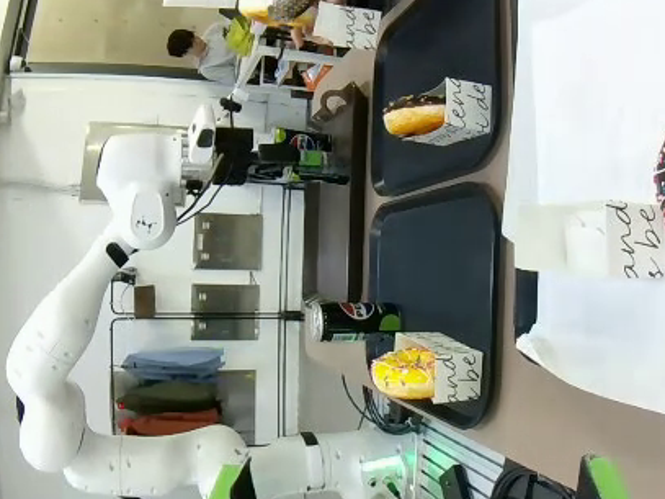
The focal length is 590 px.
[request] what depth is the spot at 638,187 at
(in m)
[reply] 0.37 m
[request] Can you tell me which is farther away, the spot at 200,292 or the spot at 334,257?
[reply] the spot at 200,292
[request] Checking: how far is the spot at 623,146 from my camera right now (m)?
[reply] 0.39 m
